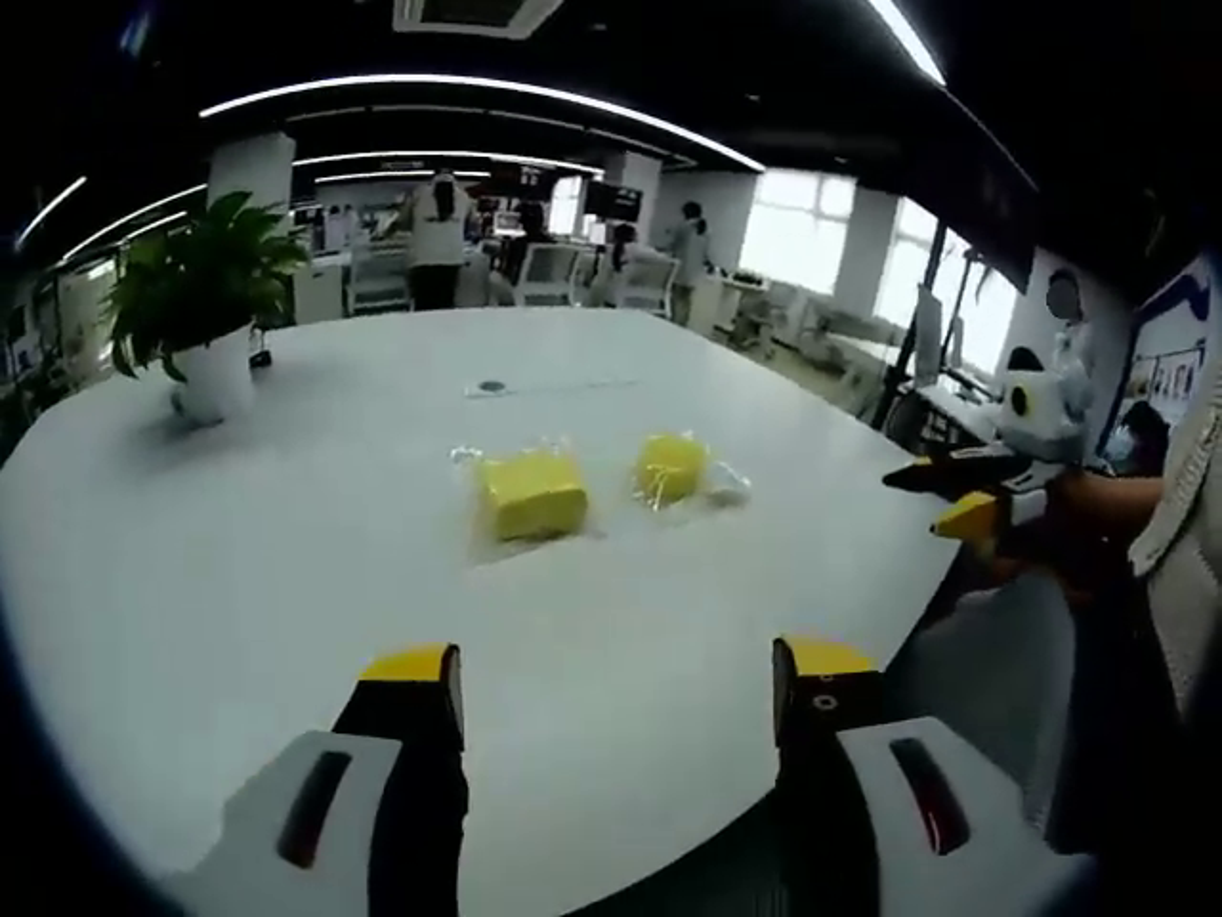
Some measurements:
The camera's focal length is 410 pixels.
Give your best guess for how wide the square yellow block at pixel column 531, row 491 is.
approx. 0.085 metres
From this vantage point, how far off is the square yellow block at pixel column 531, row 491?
approx. 0.332 metres
